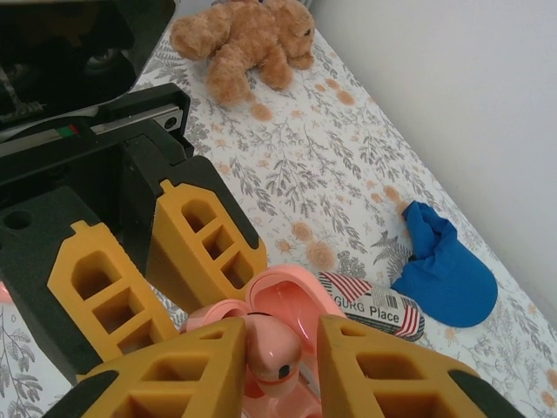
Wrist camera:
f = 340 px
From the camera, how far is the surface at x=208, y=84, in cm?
The surface at x=208, y=84 sits about 49.9 cm away.

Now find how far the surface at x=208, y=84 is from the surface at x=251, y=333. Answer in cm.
Best guess: 47.1 cm.

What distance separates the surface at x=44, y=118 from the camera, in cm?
The depth is 10.2 cm.

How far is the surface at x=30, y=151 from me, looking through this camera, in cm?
Maybe 9.9 cm.

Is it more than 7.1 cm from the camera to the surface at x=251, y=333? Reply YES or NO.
YES

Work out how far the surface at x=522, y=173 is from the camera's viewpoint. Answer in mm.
Estimated at 563 mm.

